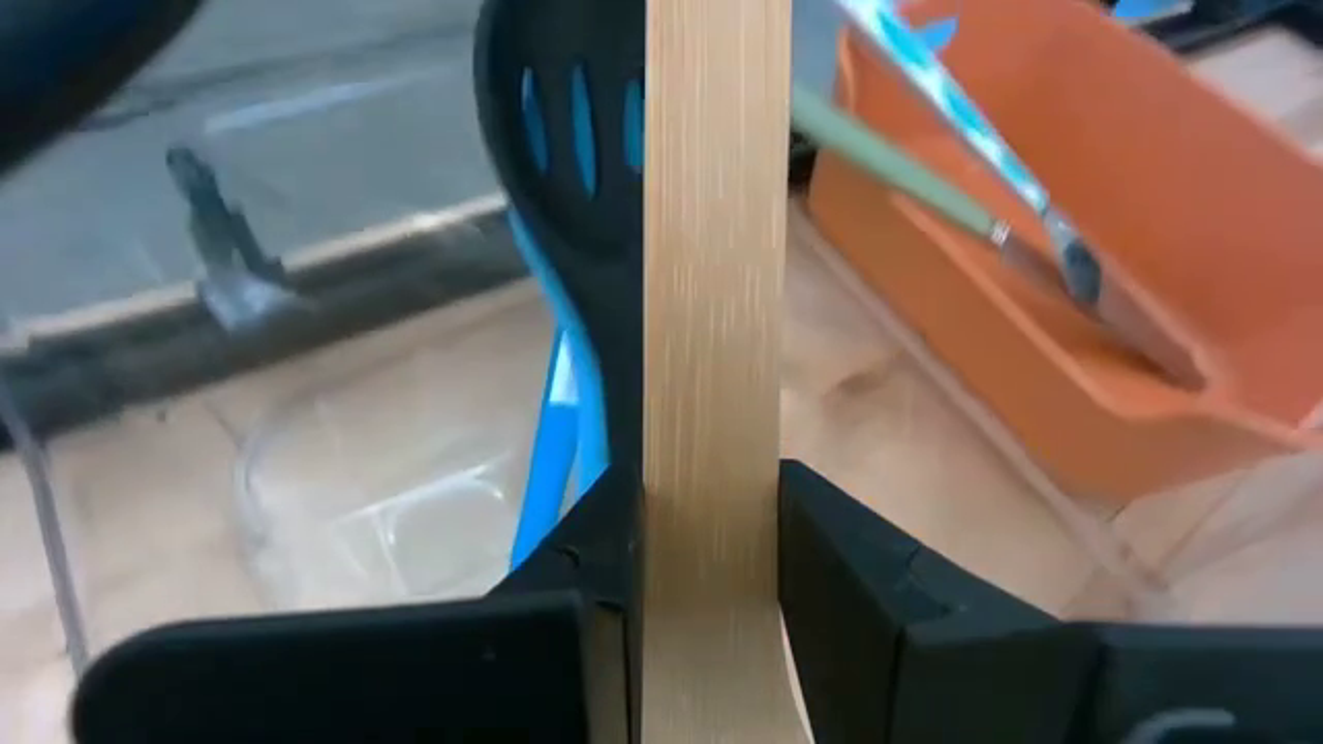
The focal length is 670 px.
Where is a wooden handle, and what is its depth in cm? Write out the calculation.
Position in the image: (718, 699)
Edges: (645, 371), (778, 371)
Span in the image = 778 - 645 = 133 px
Actual span ≈ 1.8 cm
Distance from the camera = focal length * actual span / span in the image = 670 * 1.8 / 133 = 9.1 cm
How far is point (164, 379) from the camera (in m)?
0.208
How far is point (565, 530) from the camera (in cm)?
7.9
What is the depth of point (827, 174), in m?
0.270
